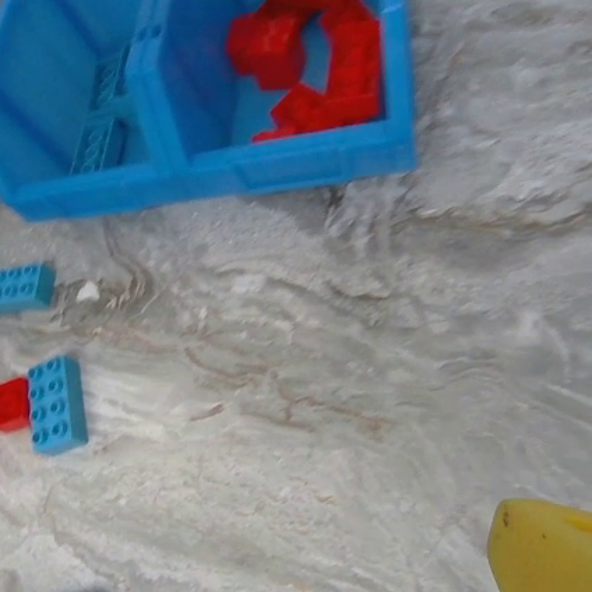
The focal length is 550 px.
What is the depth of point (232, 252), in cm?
39.0
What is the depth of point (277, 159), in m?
0.340
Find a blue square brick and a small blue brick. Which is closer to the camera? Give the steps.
Blue square brick: pixel (24, 288), depth ≈ 42.9 cm
Small blue brick: pixel (55, 380), depth ≈ 37.8 cm
Compare the depths: 37.8 < 42.9
Closer: small blue brick
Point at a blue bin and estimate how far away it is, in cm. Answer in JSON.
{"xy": [173, 141], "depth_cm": 34.9}
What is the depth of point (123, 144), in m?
0.469
